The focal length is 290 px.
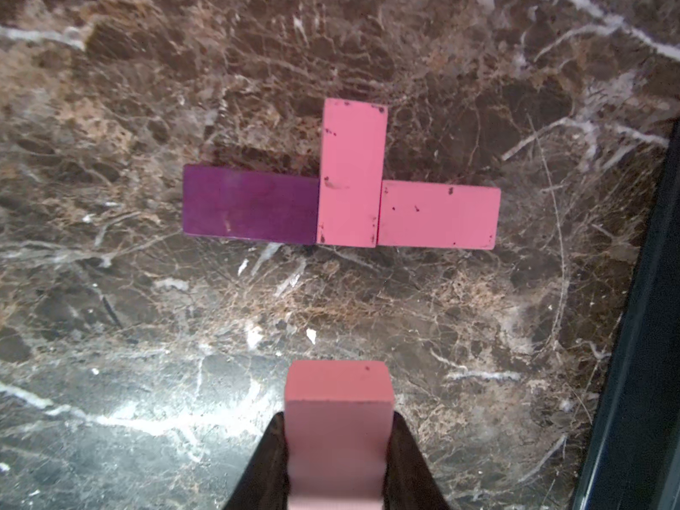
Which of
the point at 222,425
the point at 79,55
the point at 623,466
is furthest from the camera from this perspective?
the point at 623,466

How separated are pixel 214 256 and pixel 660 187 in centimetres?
25.4

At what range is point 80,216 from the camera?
13.1 cm

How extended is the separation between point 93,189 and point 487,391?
23.5 cm

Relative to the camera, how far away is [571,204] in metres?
0.168

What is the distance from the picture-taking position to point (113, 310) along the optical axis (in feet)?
0.454

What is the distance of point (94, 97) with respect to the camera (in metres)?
0.127

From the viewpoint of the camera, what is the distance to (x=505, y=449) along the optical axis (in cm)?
18.2

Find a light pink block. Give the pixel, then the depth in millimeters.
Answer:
(339, 398), 75 millimeters

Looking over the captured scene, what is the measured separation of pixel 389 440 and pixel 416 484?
0.016 metres

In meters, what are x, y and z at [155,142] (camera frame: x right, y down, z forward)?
(-0.086, -0.049, 0.133)

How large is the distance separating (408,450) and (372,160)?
107mm

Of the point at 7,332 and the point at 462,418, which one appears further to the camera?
the point at 462,418

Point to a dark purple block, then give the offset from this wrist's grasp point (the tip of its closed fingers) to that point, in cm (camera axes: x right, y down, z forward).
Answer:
[250, 205], offset (-3.9, -7.4, 3.5)

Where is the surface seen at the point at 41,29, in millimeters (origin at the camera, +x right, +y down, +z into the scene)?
(-127, -90, 121)

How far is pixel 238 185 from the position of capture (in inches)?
5.00

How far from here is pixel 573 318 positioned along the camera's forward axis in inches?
6.97

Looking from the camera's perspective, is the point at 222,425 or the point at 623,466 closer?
the point at 222,425

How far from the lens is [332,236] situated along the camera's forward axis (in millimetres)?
136
